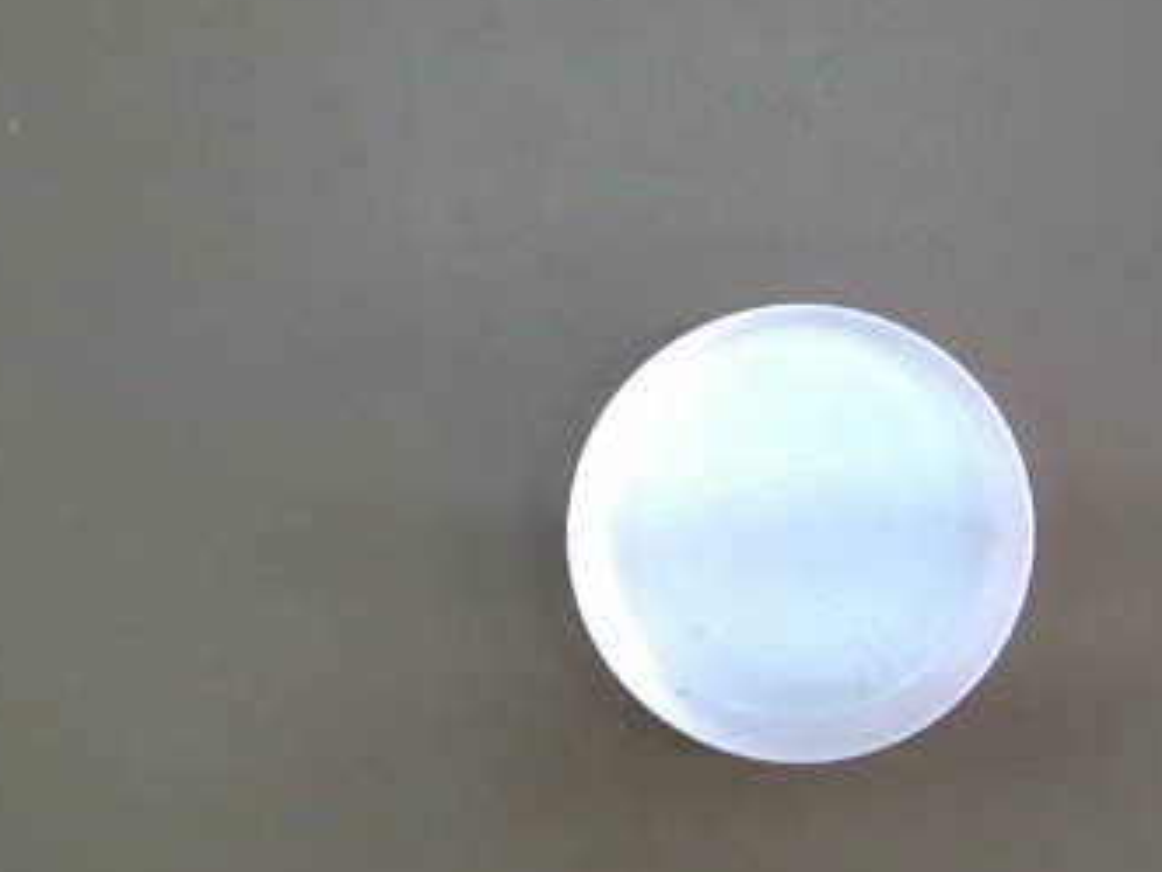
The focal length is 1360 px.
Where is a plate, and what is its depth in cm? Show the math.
Pixel: (796, 502)
Edge pixels: (568, 534), (1034, 534)
Size in the image = 1034 - 568 = 466 px
Physical size: about 18.5 cm
Distance from the camera = focal length * physical size / size in the image = 1360 * 18.5 / 466 = 54.0 cm
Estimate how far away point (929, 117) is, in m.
0.526
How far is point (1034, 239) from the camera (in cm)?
53.3
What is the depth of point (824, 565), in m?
0.548
